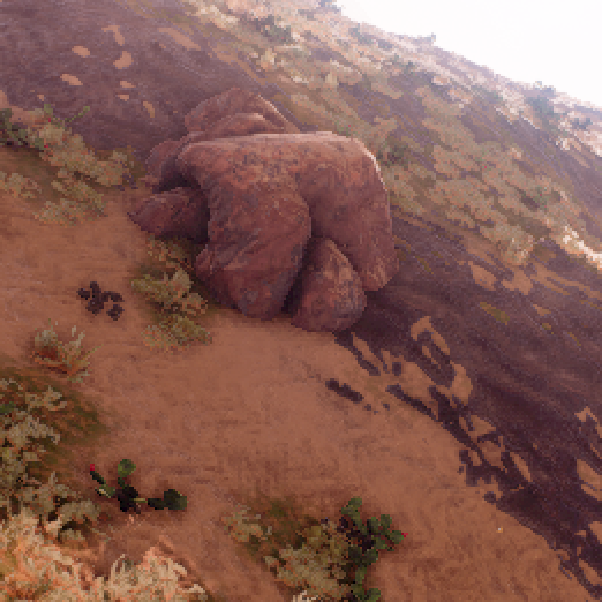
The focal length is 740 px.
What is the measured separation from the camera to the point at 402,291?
1286cm

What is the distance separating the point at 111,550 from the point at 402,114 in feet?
53.6

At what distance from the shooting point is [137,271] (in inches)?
420

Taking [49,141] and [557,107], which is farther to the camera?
[557,107]

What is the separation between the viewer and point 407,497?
8.98 meters

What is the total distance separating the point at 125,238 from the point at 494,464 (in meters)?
6.40

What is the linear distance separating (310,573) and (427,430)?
4210 millimetres

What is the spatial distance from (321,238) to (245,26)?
30.8ft

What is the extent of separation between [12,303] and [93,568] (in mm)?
4078

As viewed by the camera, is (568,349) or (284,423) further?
(568,349)

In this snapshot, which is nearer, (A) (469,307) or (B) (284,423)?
(B) (284,423)

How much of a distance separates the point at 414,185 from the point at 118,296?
8.75m

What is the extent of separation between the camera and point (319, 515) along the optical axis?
7.79 metres

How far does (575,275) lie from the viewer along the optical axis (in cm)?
1503

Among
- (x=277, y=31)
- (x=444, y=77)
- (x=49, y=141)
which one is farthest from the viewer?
(x=444, y=77)

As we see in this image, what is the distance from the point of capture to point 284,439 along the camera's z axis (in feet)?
28.9

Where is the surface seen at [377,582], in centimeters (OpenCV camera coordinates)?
(79, 290, 728)

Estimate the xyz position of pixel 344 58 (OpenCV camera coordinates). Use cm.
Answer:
(129, -664, 2133)

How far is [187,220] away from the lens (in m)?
12.0

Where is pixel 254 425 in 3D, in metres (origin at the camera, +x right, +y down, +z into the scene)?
(-0.53, 1.51, 8.71)

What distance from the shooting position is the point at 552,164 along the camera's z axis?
22318mm

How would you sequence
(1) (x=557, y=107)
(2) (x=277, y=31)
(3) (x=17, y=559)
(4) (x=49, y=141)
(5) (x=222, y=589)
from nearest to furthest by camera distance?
1. (3) (x=17, y=559)
2. (5) (x=222, y=589)
3. (4) (x=49, y=141)
4. (2) (x=277, y=31)
5. (1) (x=557, y=107)

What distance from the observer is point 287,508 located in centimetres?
761
